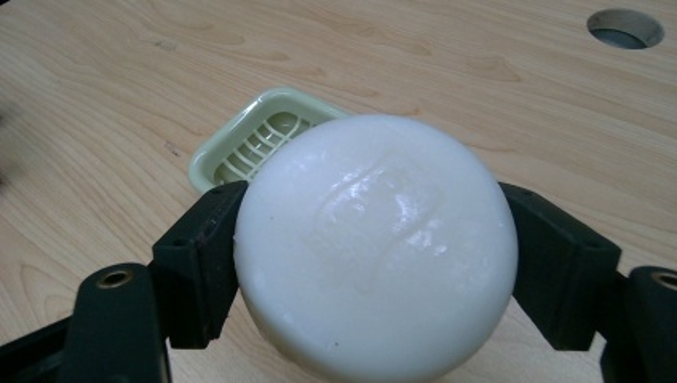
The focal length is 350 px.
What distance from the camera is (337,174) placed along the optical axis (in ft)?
0.25

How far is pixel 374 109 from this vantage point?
241 millimetres

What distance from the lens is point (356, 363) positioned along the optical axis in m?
0.06

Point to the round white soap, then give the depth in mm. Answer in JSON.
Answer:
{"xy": [376, 243], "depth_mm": 70}

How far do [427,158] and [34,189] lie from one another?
0.28 metres

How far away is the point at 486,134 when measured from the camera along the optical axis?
0.22 metres

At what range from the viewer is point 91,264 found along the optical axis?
200 millimetres

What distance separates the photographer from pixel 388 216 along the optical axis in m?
0.07

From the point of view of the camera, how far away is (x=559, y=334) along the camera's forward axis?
0.232 ft

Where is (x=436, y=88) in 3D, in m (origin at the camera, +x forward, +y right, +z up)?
(0.245, 0.070, 0.073)

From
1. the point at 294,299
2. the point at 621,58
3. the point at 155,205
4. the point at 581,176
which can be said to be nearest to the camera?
the point at 294,299

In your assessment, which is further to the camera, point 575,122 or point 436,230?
point 575,122

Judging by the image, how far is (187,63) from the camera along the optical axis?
0.952 feet

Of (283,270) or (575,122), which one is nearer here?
(283,270)

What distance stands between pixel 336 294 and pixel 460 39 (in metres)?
0.26

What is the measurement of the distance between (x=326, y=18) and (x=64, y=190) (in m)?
0.24

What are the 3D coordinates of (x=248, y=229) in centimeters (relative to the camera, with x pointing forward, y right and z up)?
(7.7, -2.0, -0.8)

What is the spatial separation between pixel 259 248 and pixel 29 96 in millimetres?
337
